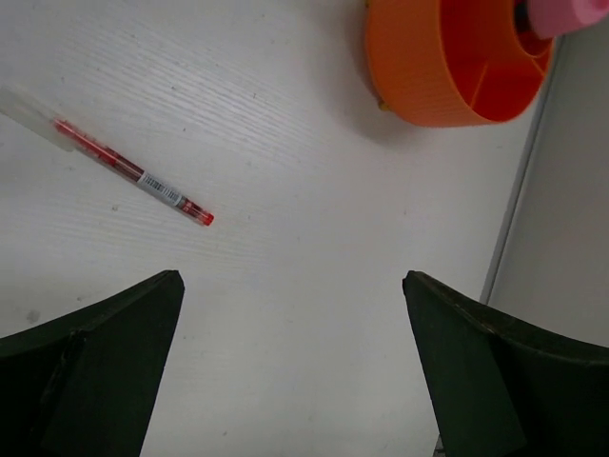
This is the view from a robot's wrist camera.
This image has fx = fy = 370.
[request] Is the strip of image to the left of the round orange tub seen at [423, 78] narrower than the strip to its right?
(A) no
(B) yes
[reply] (A) no
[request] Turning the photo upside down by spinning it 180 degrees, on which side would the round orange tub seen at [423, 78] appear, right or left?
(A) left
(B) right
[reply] (A) left
